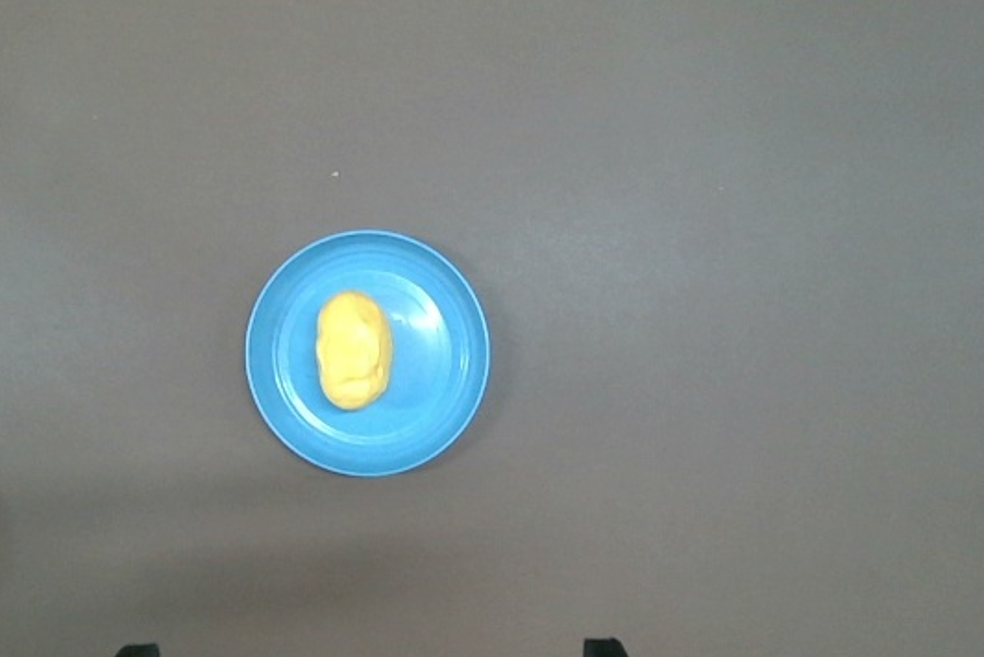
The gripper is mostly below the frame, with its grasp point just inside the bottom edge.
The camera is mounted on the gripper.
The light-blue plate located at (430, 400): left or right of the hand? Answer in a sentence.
That's right.
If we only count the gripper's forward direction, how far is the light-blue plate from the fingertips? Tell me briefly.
43.0cm or so.
